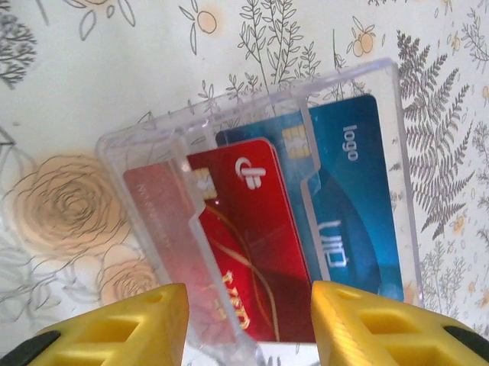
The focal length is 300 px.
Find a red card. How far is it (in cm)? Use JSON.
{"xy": [250, 232], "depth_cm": 10.0}
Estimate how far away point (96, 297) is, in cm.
11.8
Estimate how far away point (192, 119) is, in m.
0.122
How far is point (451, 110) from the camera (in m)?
0.216
